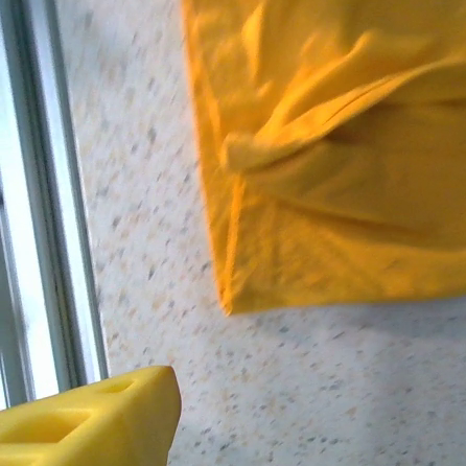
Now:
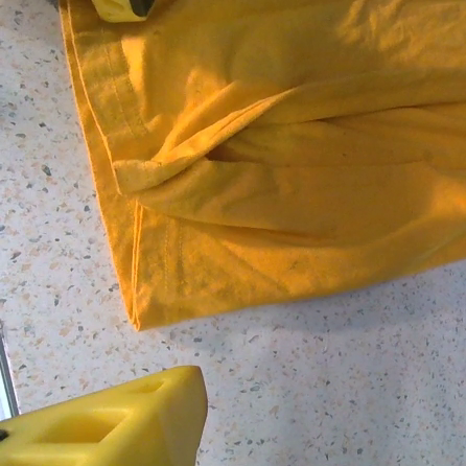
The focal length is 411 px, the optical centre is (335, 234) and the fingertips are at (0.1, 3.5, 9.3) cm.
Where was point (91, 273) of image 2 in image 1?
[186, 248]
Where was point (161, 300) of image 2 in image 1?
[254, 286]
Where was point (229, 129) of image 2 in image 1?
[352, 108]
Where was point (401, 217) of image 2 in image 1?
out of view
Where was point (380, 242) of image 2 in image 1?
out of view
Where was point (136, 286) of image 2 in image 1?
[232, 269]
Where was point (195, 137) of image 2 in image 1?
[312, 113]
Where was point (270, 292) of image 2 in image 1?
[365, 290]
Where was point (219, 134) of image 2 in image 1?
[342, 113]
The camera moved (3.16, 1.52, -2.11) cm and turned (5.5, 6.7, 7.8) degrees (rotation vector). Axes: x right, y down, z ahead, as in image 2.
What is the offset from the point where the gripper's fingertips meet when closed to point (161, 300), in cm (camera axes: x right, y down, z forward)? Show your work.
Match in image 1: (254, 286)
Lens distortion: small
With the camera's turn undone = (254, 286) rotated by (-5.5, -6.7, -7.8) degrees = (212, 343)
Shift in x = 212 - 161 = 51 px
Pixels from centre = 212 - 335 = -123 px
Depth = (focal length · move right - pixels from centre · move ahead) / shift = (411 · 3.16 - (-123) · (-2.11)) / 51 = (1298.76 - 259.53) / 51 = 1039.23 / 51 = 20.4 cm
Right of the camera = (x - centre x) · depth / focal length = (161 - 335) · 20.4 / 411 = -8.6 cm
Down from the camera = (y - centre y) · depth / focal length = (300 - 234) · 20.4 / 411 = 3.3 cm
From the fingertips = (right, down, depth) - fingertips = (-8.6, 3.3, 20.4) - (0.1, 3.5, 9.3) = (-8.7, -0.2, 11.1) cm
Between the fingers? no
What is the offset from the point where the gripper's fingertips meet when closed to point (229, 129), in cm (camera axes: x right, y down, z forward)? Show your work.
Match in image 1: (352, 108)
Lens distortion: small
With the camera's turn undone = (352, 108) rotated by (-5.5, -6.7, -7.8) degrees = (290, 152)
Shift in x = 290 - 229 = 61 px
Pixels from centre = 290 - 335 = -45 px
Depth = (focal length · move right - pixels from centre · move ahead) / shift = (411 · 3.16 - (-45) · (-2.11)) / 61 = (1298.76 - 94.95) / 61 = 1203.81 / 61 = 19.7 cm
Right of the camera = (x - centre x) · depth / focal length = (229 - 335) · 19.7 / 411 = -5.1 cm
Down from the camera = (y - centre y) · depth / focal length = (129 - 234) · 19.7 / 411 = -5.0 cm
From the fingertips = (right, down, depth) - fingertips = (-5.1, -5.0, 19.7) - (0.1, 3.5, 9.3) = (-5.2, -8.5, 10.4) cm
Between the fingers? no
